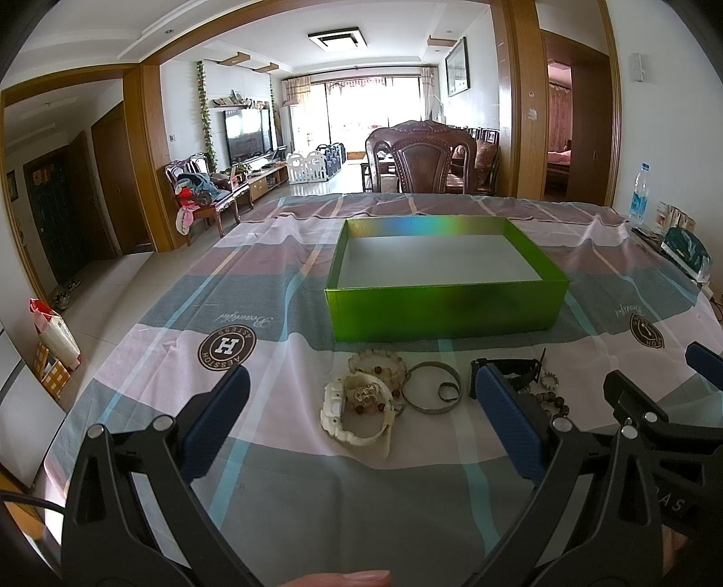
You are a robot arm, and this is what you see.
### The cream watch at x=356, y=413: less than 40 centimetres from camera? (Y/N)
Y.

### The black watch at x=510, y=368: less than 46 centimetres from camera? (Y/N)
Y.

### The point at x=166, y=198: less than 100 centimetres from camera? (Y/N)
N.

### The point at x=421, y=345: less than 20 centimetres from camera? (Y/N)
N.

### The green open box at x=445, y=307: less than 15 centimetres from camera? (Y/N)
N.

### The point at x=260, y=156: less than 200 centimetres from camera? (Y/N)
N.

